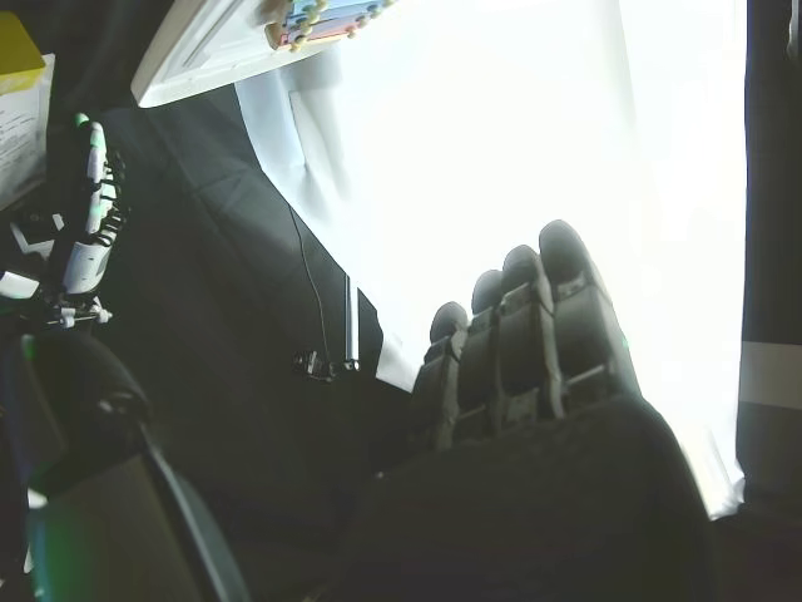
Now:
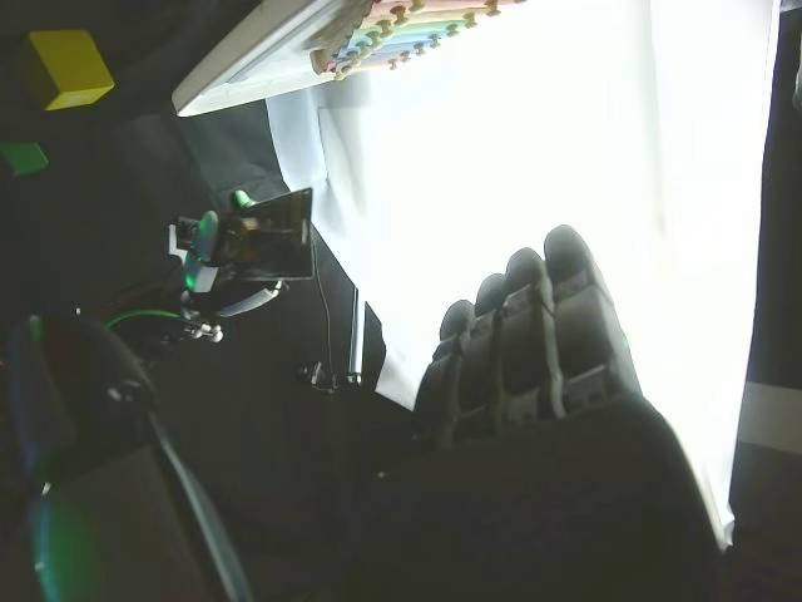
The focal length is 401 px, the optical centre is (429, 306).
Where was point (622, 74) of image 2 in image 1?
[587, 20]
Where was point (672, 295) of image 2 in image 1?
[659, 250]
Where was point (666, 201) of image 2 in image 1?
[644, 151]
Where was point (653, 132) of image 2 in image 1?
[625, 78]
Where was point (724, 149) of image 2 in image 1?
[701, 90]
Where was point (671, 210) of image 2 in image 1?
[650, 159]
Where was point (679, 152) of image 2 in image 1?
[654, 97]
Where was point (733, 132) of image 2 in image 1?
[708, 70]
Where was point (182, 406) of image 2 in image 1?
[183, 405]
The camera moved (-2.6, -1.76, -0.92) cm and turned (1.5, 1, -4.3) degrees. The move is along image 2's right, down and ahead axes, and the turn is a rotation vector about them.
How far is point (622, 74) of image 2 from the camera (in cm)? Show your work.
Same point in image 1: (587, 20)
Lens distortion: too large to triangulate
Depth by eye ≈ 35.3 cm
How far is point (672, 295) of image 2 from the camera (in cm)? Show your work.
Same point in image 1: (659, 250)
Lens distortion: small
Corrected for the turn = (659, 250) rotated by (-1.5, -1, 4.3) degrees = (652, 278)
Shift in x = 652 − 672 = -20 px
Pixels from centre = 652 − 429 = 223 px
Depth = (focal length × move right − pixels from centre × move ahead) / shift = (401 × (-2.6) − 223 × (-0.92)) / (-20) = (-1042.6 − (-205.16)) / (-20) = -837.44 / (-20) = 41.9 cm
